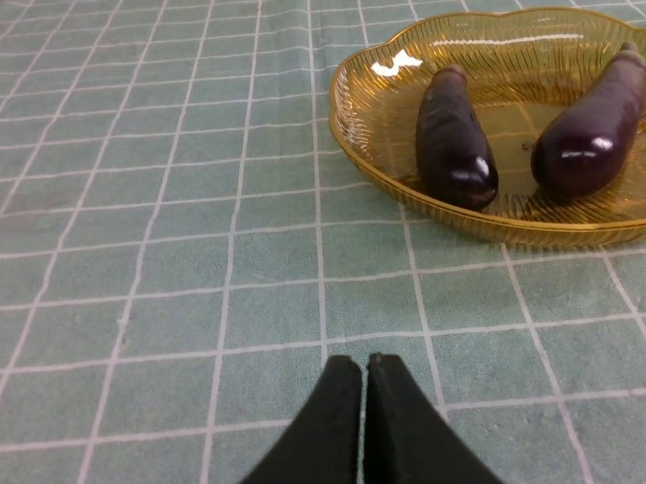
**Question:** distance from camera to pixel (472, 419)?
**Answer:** 23.9 cm.

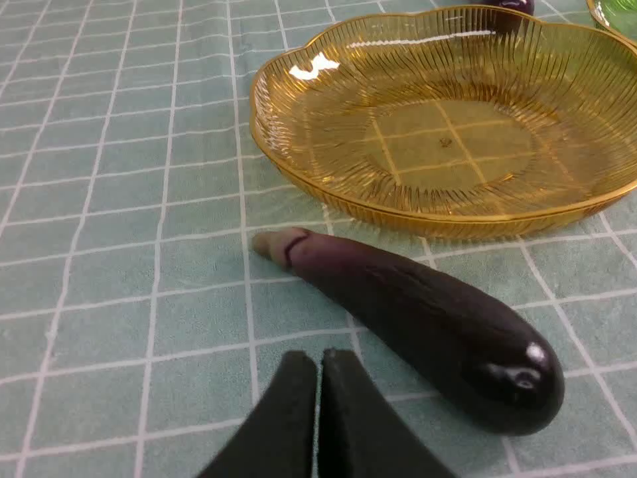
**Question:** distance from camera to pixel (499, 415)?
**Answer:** 21.7 cm.

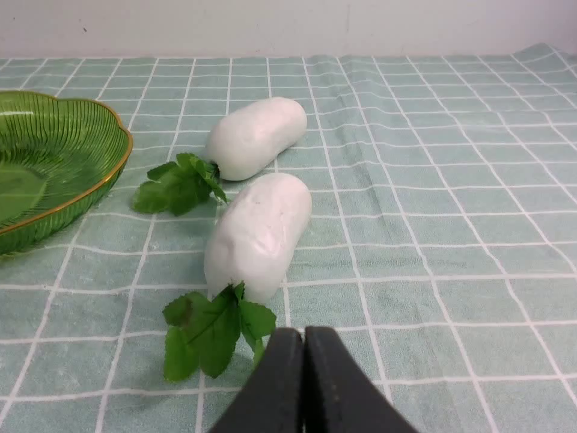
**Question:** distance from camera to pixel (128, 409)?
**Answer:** 27.3 cm.

